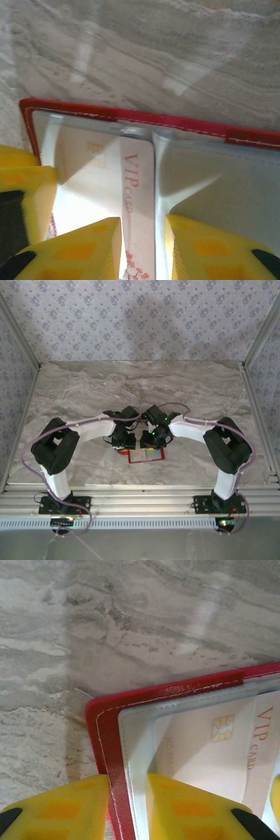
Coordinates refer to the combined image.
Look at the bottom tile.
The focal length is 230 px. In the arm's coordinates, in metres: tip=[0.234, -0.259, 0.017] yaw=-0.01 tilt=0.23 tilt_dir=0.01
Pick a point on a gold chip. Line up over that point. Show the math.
Gold chip: pixel (223, 728)
Spot straight below the gripper: (126, 786)
Gap right in the picture ≈ 0.039 m
Gap up in the picture ≈ 0.023 m
Picture right, in the arm's axes = (cos(yaw), sin(yaw)) = (cos(-0.01), sin(-0.01)) = (1.000, -0.010)
Picture up, in the arm's axes = (-sin(yaw), cos(yaw)) = (0.010, 1.000)
Move = gap right · picture right + gap up · picture up = 0.039 · (1.000, -0.010) + 0.023 · (0.010, 1.000) = (0.039, 0.023) m
Goal = tip + move = (0.234, -0.259) + (0.039, 0.023) = (0.273, -0.236) m
Length of the move = √(0.039² + 0.023²) = 0.045 m
Already lined up (within 0.02 m)? 0.045 ≥ 0.02, so no
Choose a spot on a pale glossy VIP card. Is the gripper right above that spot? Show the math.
Pale glossy VIP card: pixel (207, 752)
Spot straight below the gripper: (126, 786)
Gap right in the picture ≈ 0.033 m
Gap up in the picture ≈ 0.012 m
Picture right, in the arm's axes = (cos(yaw), sin(yaw)) = (cos(-0.01), sin(-0.01)) = (1.000, -0.010)
Picture up, in the arm's axes = (-sin(yaw), cos(yaw)) = (0.010, 1.000)
Move = gap right · picture right + gap up · picture up = 0.033 · (1.000, -0.010) + 0.012 · (0.010, 1.000) = (0.033, 0.012) m
Goal = tip + move = (0.234, -0.259) + (0.033, 0.012) = (0.267, -0.247) m
Length of the move = √(0.033² + 0.012²) = 0.035 m
Lined up (within 0.02 m)? 0.035 ≥ 0.02, so no
